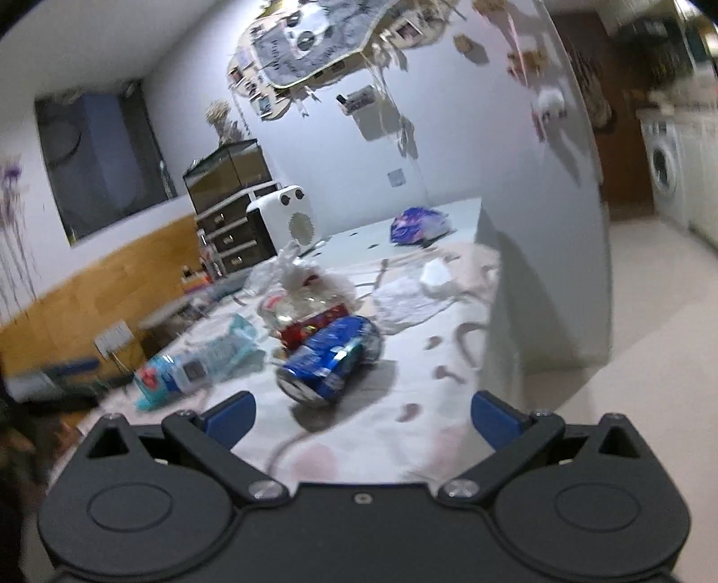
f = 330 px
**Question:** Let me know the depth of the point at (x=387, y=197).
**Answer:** 114.6 cm, roughly.

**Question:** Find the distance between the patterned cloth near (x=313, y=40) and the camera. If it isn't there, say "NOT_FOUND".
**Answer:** The camera is 89.1 cm from the patterned cloth near (x=313, y=40).

